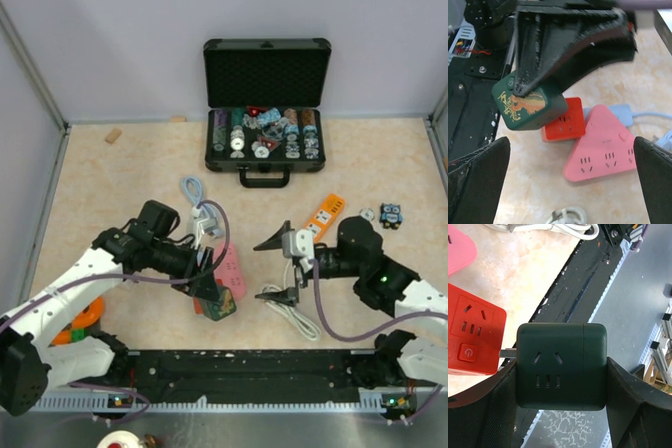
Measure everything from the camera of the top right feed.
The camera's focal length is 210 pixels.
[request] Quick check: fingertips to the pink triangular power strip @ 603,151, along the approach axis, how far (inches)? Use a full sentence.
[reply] The remaining forward travel before the fingers are even with the pink triangular power strip @ 603,151 is 3.5 in.
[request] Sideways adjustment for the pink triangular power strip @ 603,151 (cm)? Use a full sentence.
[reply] Compared with the fingertips, the pink triangular power strip @ 603,151 sits off to the side by 4.6 cm to the right.
